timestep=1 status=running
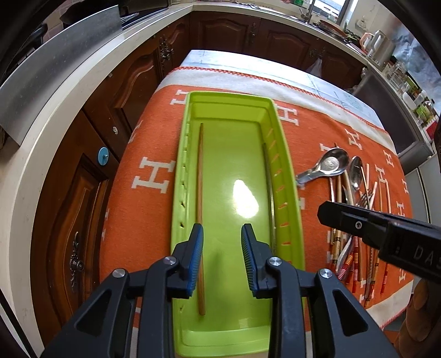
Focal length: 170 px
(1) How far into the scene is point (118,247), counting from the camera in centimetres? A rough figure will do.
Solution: 16 cm
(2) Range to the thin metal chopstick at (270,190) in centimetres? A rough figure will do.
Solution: 20 cm
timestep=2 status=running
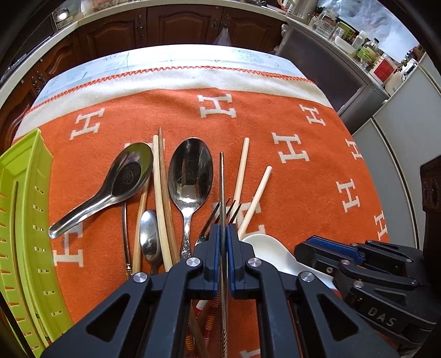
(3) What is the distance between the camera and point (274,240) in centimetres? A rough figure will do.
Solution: 14 cm
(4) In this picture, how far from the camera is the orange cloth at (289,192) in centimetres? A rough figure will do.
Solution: 17 cm
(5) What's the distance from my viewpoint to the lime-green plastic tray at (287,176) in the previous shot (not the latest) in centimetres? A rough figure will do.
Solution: 17 cm
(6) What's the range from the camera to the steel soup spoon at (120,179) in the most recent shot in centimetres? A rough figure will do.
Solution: 13 cm
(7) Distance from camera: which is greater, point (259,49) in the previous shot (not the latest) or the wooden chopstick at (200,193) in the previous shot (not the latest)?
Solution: Point (259,49) in the previous shot (not the latest)
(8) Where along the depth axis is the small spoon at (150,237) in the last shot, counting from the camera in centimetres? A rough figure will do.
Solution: 12 cm
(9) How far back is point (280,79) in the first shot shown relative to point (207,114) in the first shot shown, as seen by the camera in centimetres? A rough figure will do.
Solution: 9 cm
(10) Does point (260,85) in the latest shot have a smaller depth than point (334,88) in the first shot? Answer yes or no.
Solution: Yes
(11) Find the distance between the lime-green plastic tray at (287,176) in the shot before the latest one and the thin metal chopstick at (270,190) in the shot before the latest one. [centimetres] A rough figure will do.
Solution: 3 cm
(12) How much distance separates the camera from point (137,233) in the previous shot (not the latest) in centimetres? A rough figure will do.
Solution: 17 cm
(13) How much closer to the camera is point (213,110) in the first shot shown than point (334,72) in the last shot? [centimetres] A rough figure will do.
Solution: 23 cm
